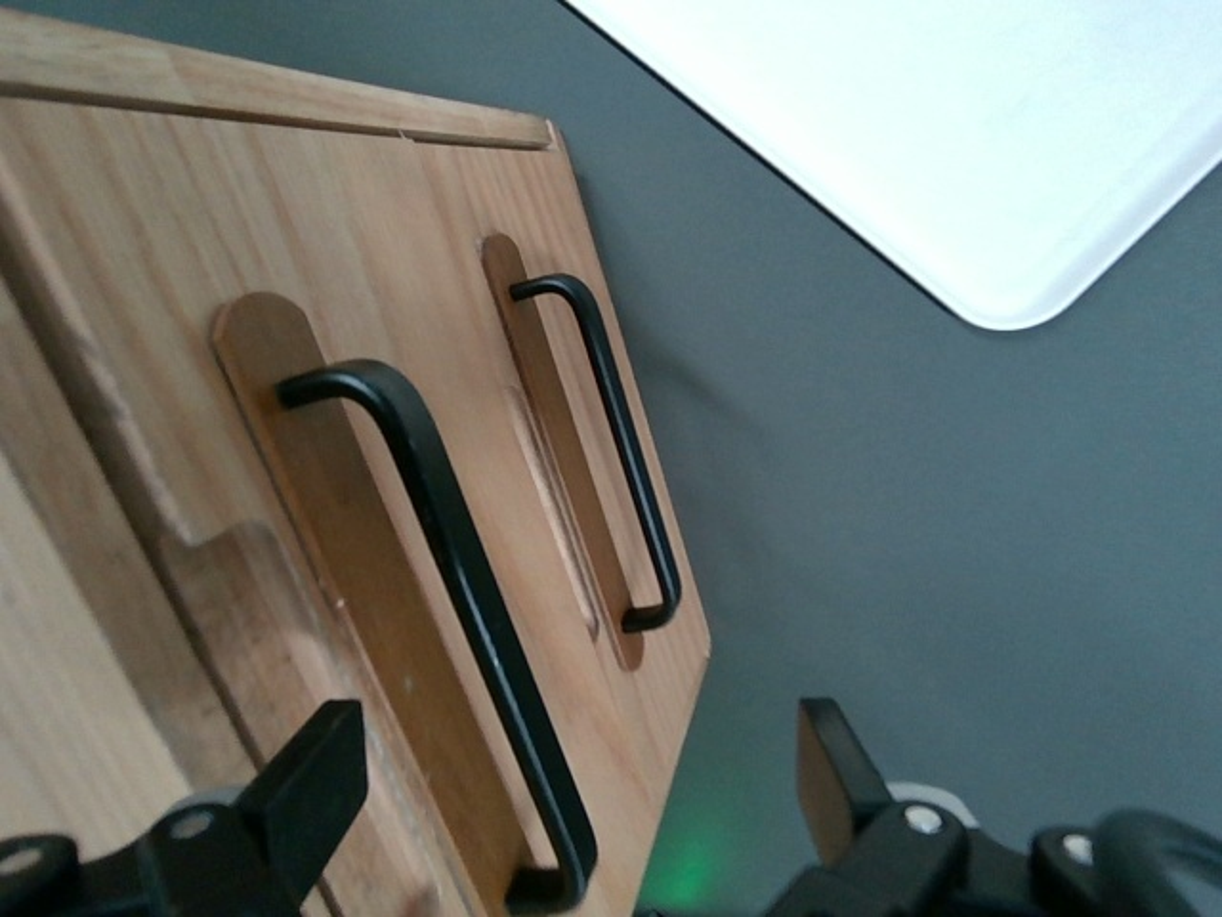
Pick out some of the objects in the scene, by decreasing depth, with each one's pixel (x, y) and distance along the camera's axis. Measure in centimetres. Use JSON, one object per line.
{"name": "white tray", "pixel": [1001, 155], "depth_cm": 34.5}
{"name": "wooden cabinet", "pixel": [233, 587], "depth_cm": 16.0}

